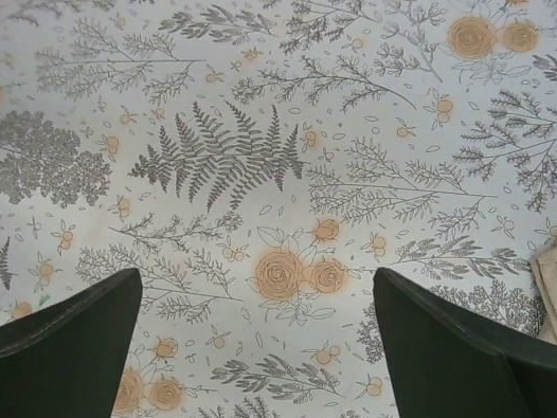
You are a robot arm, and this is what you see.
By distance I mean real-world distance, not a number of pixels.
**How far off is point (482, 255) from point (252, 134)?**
21.9 centimetres

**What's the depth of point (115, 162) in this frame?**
37.8 centimetres

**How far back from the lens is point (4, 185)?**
38.2 centimetres

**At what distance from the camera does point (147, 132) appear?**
37.9 centimetres

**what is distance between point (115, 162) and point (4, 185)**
11.2 centimetres

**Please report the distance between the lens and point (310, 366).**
34.4 centimetres

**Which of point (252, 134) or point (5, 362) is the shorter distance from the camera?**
point (5, 362)

